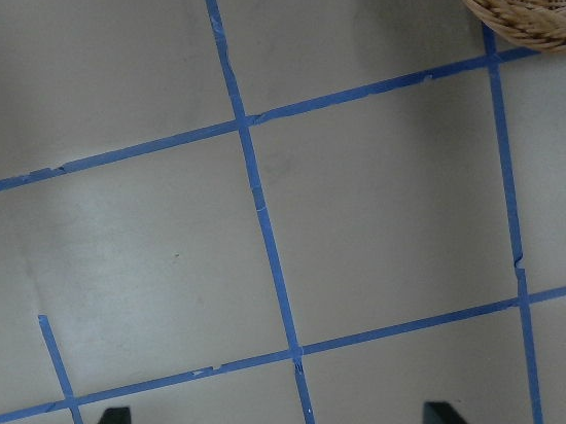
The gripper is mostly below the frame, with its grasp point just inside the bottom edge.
**Question:** What's the camera's distance to the basket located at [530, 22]?
[A] 38 centimeters
[B] 62 centimeters
[C] 24 centimeters
**Answer:** A

**Question:** Test item: indicate whether the basket is located left or right of the gripper.
[A] left
[B] right
**Answer:** B

**Question:** wrist view, fingers at the basket, up or down?
[A] up
[B] down
**Answer:** A

